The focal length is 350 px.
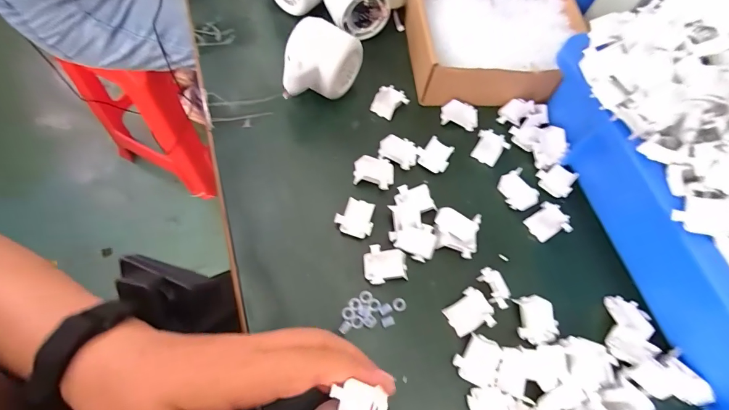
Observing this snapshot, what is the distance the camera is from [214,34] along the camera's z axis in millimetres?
367

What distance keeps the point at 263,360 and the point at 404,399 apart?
0.371 feet

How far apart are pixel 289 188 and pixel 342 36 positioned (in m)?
0.140

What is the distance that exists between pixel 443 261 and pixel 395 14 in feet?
0.937

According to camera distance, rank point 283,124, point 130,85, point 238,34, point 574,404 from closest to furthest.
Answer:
point 574,404
point 283,124
point 238,34
point 130,85

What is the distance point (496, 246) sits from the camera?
297 mm

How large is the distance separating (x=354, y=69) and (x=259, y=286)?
0.217 metres

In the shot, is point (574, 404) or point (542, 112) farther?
point (542, 112)

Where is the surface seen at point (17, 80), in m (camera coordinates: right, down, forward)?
(-1.270, -0.455, 1.288)

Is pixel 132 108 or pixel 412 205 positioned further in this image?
pixel 132 108

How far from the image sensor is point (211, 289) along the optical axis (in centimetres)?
24.1

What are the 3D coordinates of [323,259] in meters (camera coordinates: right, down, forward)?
(-0.033, 0.043, 0.282)

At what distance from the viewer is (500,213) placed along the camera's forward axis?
0.313 meters

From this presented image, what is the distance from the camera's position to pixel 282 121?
1.089 ft

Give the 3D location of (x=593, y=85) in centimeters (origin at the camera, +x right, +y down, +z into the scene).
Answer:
(17.1, -8.9, 26.3)

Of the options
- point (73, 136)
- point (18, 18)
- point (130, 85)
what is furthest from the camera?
point (73, 136)

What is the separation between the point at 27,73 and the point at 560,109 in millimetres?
1775

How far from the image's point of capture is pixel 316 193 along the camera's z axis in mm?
304

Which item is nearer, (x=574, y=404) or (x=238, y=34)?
(x=574, y=404)

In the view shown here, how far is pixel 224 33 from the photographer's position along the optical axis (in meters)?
0.368

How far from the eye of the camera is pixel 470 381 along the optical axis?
9.68 inches

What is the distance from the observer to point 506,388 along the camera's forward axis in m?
0.244

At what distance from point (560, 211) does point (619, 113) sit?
3.59 inches
